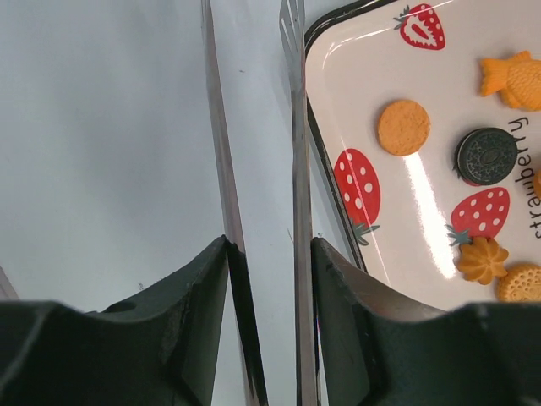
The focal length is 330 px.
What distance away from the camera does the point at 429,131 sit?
0.864ft

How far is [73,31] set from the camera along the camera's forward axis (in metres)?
0.251

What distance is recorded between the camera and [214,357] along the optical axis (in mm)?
115

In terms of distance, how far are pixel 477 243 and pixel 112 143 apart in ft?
1.046

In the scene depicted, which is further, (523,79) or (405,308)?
(523,79)

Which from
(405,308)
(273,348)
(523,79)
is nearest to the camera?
(405,308)

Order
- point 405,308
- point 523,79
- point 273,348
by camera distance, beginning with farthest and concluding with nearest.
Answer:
point 273,348, point 523,79, point 405,308

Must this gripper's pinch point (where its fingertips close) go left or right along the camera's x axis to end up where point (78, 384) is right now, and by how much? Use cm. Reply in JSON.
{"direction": "left", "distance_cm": 2.4}

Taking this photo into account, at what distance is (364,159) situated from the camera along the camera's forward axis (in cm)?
27.1

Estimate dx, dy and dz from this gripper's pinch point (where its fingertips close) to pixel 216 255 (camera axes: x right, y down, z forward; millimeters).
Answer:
(-19, 0, -29)

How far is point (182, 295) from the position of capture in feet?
0.273

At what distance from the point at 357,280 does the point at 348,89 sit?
0.664ft

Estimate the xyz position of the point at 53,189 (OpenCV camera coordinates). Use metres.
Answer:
(-0.183, -0.013, 0.272)

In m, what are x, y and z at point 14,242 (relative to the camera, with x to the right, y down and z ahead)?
(-0.221, 0.031, 0.279)

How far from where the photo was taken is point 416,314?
6.4cm

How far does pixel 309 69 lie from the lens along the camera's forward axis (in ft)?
0.813

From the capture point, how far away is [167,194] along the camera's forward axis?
275mm

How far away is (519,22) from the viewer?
0.832 feet

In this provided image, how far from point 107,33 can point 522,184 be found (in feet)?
1.180

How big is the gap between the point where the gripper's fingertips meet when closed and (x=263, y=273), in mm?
147

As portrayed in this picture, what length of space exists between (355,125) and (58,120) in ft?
0.781

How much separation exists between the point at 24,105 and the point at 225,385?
0.296m

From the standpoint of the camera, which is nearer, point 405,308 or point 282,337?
point 405,308

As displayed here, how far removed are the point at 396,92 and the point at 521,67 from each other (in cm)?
9.2

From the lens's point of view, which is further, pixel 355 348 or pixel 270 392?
pixel 270 392

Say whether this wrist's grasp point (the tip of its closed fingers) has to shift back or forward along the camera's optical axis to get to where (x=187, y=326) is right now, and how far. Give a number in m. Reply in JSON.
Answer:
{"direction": "back", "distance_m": 0.068}

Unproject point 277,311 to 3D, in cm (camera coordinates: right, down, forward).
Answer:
(0.4, 9.6, 29.7)
